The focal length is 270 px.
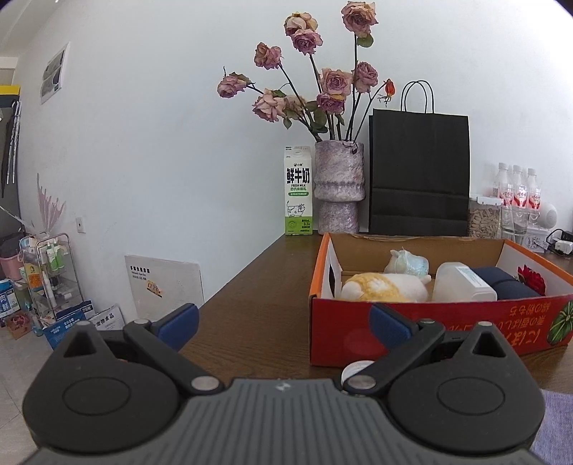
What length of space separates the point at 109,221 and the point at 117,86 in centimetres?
63.4

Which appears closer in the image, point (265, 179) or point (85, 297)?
point (265, 179)

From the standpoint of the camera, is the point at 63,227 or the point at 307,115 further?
the point at 63,227

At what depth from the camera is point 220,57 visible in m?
0.747

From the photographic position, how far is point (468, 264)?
0.385 m

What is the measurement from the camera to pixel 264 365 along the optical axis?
0.765ft

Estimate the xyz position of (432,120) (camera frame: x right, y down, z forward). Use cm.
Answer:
(36.9, -29.8, 54.8)

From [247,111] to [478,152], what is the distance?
0.725m

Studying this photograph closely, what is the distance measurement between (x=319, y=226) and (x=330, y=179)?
0.135 metres

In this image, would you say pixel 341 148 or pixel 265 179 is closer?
pixel 341 148

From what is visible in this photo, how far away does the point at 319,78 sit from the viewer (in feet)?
1.743

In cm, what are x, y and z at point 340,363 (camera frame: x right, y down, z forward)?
(5.0, 11.1, 21.8)

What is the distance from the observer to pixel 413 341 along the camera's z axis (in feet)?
0.258

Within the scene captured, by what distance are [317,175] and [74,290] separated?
1579mm

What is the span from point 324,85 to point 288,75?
0.908 feet

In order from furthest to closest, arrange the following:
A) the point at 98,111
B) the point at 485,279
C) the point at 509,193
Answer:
the point at 98,111
the point at 509,193
the point at 485,279

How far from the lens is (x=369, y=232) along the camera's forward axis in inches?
26.35

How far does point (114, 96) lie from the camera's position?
90.2cm

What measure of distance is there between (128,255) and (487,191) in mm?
1412

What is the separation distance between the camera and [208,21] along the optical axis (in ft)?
2.347

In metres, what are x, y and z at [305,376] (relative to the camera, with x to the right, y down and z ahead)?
(0.019, 0.122, 0.216)

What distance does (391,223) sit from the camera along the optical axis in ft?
2.062

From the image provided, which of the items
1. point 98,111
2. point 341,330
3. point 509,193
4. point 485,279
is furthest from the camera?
point 98,111
